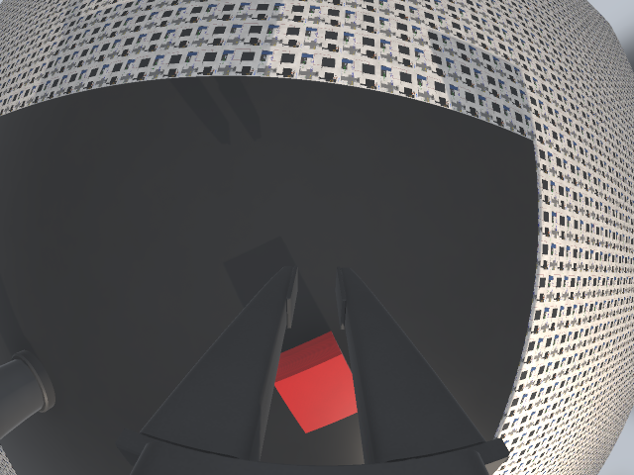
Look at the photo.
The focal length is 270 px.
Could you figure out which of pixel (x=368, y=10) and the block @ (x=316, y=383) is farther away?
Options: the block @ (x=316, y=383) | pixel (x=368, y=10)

pixel (x=368, y=10)

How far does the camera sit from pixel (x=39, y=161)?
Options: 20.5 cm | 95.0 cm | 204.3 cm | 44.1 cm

20.5 cm

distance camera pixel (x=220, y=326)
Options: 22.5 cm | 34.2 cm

22.5 cm

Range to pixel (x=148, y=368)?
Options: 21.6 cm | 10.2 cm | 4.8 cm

21.6 cm

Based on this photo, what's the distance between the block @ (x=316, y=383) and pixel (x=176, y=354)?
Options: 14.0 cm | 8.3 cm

14.0 cm

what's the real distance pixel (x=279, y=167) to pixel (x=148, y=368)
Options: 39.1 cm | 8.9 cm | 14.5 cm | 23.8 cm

23.8 cm

